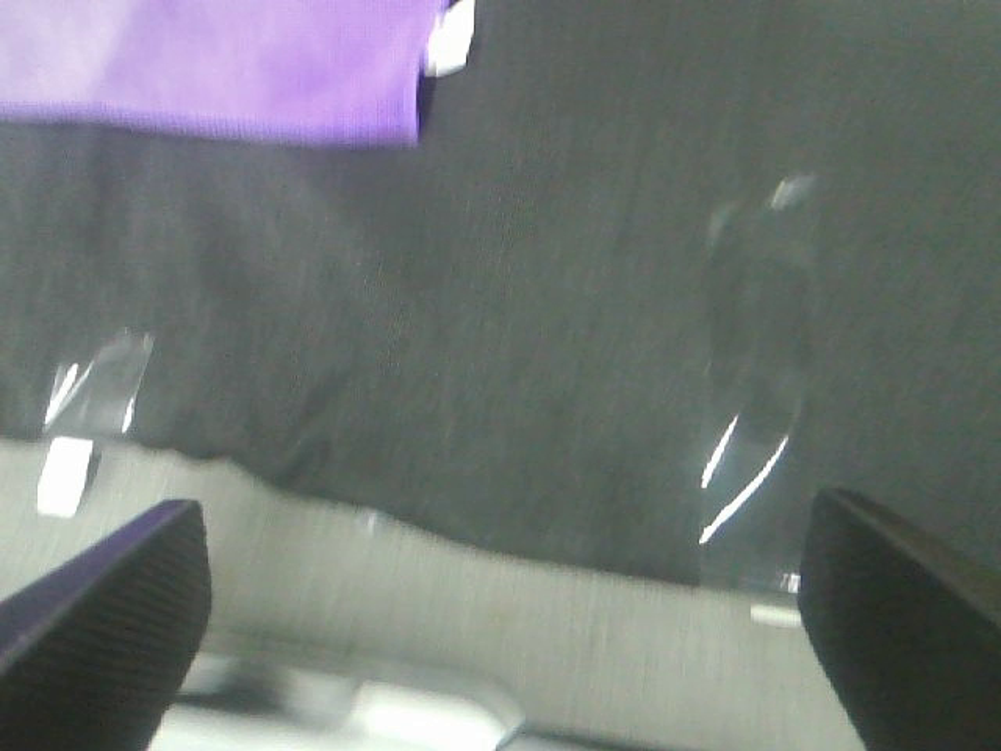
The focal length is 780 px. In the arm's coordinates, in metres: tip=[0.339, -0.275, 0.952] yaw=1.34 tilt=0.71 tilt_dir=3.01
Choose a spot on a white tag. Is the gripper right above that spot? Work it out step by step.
White tag: at (449, 39)
Where the gripper would land: (528, 597)
Offset right in the image ≈ -0.038 m
Offset up in the image ≈ 0.274 m
Image right, in the arm's axes = (cos(yaw), sin(yaw)) = (cos(1.34), sin(1.34)) = (0.229, 0.973)
Image up, in the arm's axes = (-sin(yaw), cos(yaw)) = (-0.973, 0.229)
Move = offset right × image right + offset up × image up = -0.038 × (0.229, 0.973) + 0.274 × (-0.973, 0.229) = (-0.275, 0.026) m
Goal = tip + move = (0.339, -0.275) + (-0.275, 0.026) = (0.064, -0.249) m
Length of the move = √((-0.275)² + 0.026²) = 0.276 m
Lined up (within 0.02 m)? 0.276 ≥ 0.02, so no
